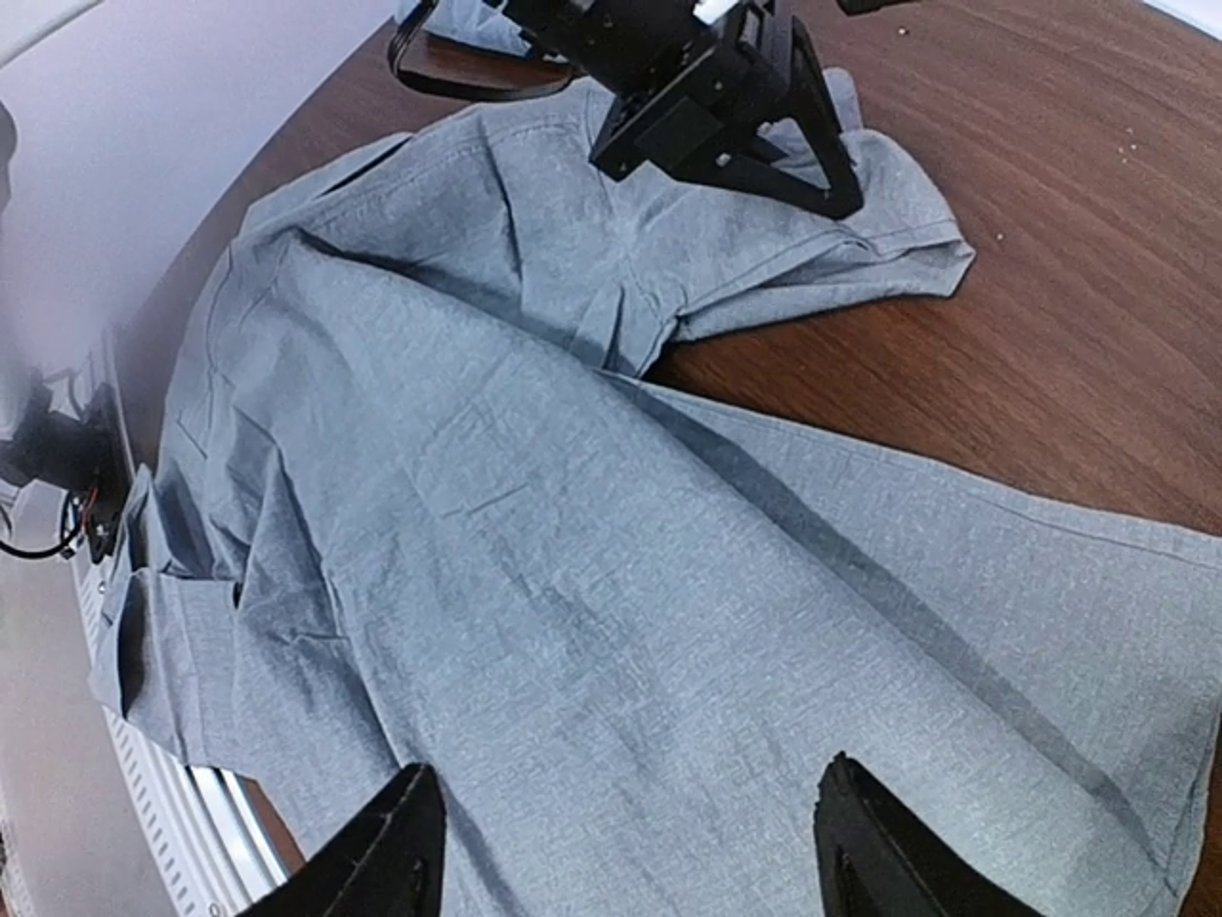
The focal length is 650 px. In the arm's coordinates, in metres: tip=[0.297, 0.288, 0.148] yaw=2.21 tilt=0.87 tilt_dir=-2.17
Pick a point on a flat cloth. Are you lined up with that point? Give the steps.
Flat cloth: pixel (575, 575)
Spot straight below the gripper: (769, 747)
Offset right in the picture ≈ -0.070 m
Offset up in the picture ≈ 0.068 m
Picture right, in the arm's axes = (cos(yaw), sin(yaw)) = (cos(2.21), sin(2.21)) = (-0.597, 0.803)
Picture up, in the arm's axes = (-sin(yaw), cos(yaw)) = (-0.803, -0.597)
Move = offset right × picture right + offset up × picture up = -0.070 × (-0.597, 0.803) + 0.068 × (-0.803, -0.597) = (-0.013, -0.097) m
New position = tip + move = (0.297, 0.288) + (-0.013, -0.097) = (0.284, 0.191) m
Length of the move = √((-0.013)² + (-0.097)²) = 0.098 m
Lined up (within 0.02 m)? 0.098 ≥ 0.02, so no
